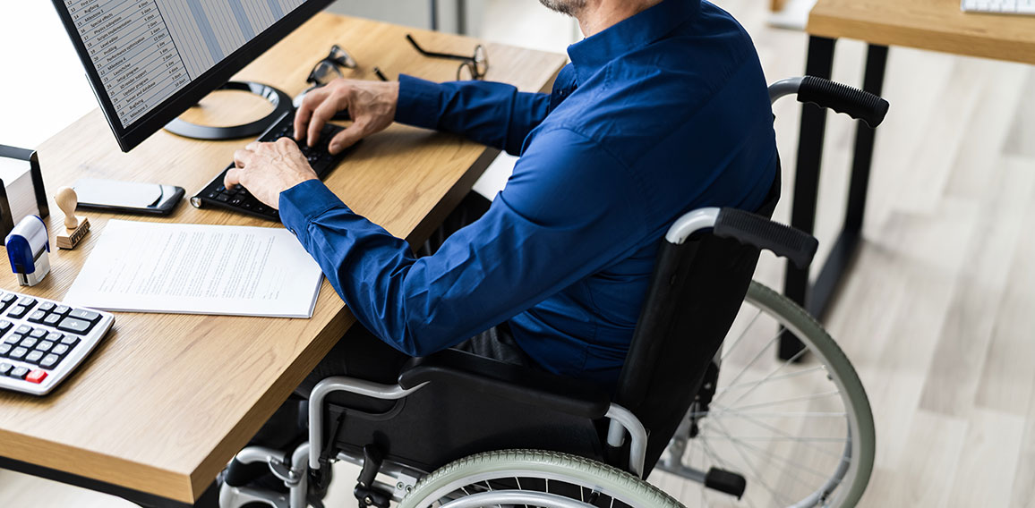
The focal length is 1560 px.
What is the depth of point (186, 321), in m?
1.787
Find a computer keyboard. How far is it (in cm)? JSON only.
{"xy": [243, 193], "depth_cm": 197.6}
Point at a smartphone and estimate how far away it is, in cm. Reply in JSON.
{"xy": [126, 197], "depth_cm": 197.0}
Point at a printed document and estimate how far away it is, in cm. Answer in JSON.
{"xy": [197, 270], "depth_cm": 185.0}
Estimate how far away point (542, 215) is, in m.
1.688
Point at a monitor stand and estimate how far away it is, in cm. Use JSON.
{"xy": [237, 130], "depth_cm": 213.3}
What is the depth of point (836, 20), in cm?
241.0
